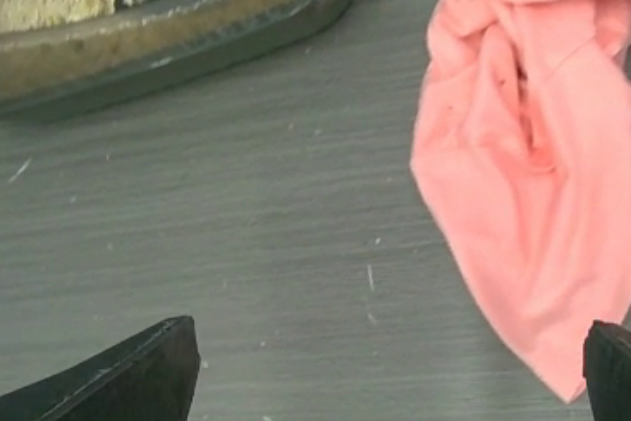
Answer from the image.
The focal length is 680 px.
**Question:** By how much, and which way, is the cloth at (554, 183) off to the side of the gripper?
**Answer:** right 9.5 cm

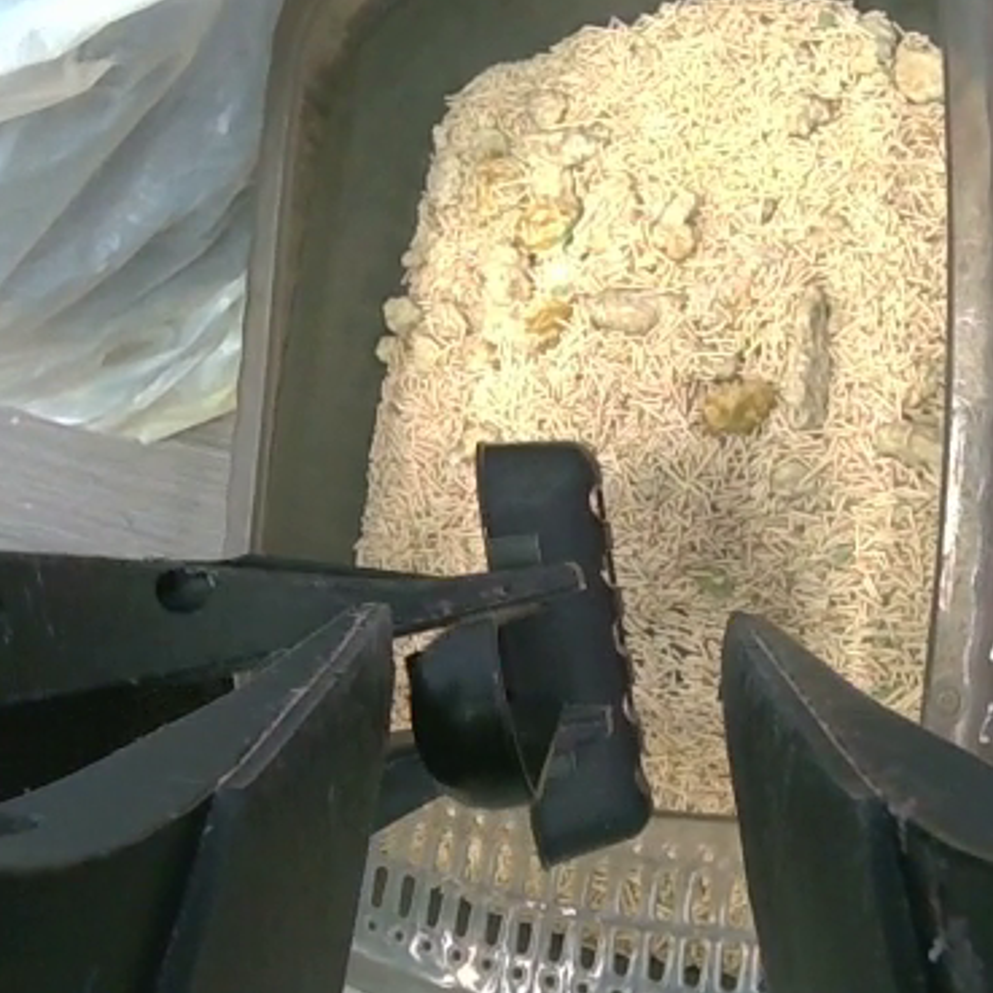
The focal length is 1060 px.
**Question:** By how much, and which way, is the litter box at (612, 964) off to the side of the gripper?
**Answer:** right 1.4 cm

